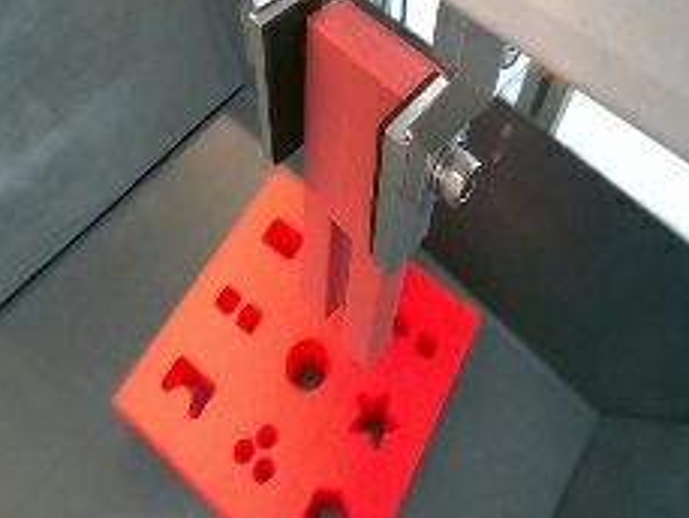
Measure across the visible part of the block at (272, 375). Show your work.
Physical size ≈ 23.0 cm
Endpoints: (177, 305), (410, 476)
Apparent size = √((410 − 177)² + (476 − 305)²) = 289 px
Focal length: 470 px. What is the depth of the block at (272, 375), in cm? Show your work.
Distance = focal length × physical size ÷ apparent size = 470 × 23.0 ÷ 289 = 37.4 cm
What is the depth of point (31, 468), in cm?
42.0
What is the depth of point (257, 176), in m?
0.548
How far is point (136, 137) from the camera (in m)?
0.539
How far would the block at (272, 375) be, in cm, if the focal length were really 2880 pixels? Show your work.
Distance = focal length × physical size ÷ apparent size = 2880 × 23.0 ÷ 289 = 229.2 cm
